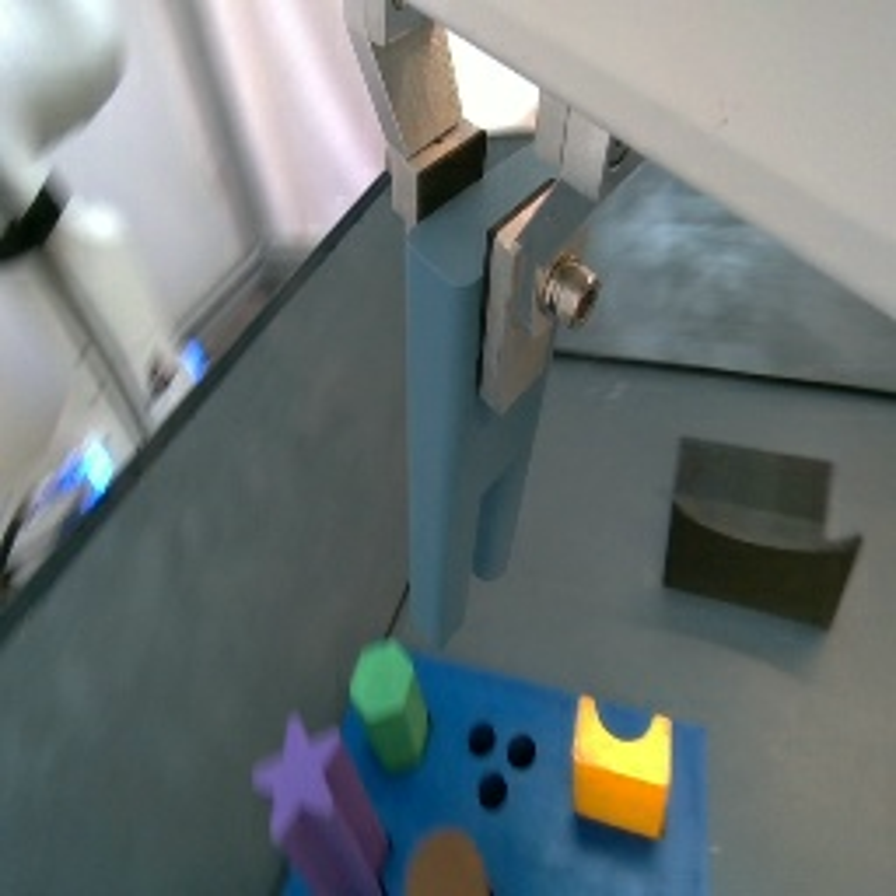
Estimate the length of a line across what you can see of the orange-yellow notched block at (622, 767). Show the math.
Physical size: about 4.8 cm
Edge pixels: (574, 761), (671, 775)
Size in the image = sqrt((671 - 574)^2 + (775 - 761)^2) = 98 px
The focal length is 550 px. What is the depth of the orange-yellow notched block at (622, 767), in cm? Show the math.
Depth = focal length * physical size / size in the image = 550 * 4.8 / 98 = 26.9 cm
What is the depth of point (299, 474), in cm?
46.3
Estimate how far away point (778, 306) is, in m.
0.567
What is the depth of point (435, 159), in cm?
12.2
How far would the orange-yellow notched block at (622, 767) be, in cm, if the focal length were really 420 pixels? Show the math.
Depth = focal length * physical size / size in the image = 420 * 4.8 / 98 = 20.6 cm
